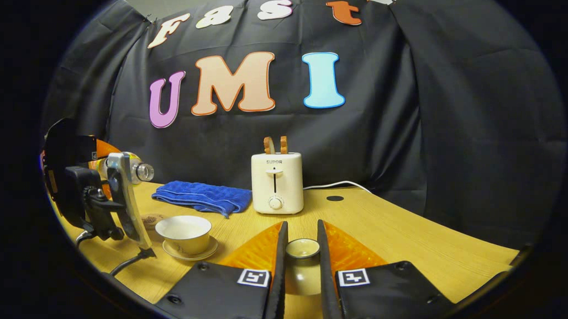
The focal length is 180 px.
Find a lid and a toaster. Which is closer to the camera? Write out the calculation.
Lid: pixel (303, 248), depth ≈ 11.0 cm
Toaster: pixel (277, 182), depth ≈ 41.7 cm
Compare the depths: 11.0 < 41.7
Closer: lid
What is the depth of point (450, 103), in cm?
48.2
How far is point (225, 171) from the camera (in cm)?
73.3
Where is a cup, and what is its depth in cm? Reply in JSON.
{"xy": [183, 232], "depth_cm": 19.4}
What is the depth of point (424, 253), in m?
0.18
